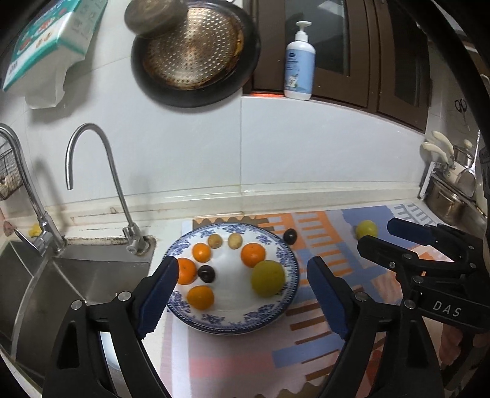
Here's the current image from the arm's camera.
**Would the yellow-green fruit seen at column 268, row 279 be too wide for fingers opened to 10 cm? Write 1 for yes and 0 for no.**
0

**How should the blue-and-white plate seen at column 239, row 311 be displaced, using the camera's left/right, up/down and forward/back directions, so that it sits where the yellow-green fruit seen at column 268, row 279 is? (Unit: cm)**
Right by 3.7 cm, up by 4.4 cm, forward by 0.6 cm.

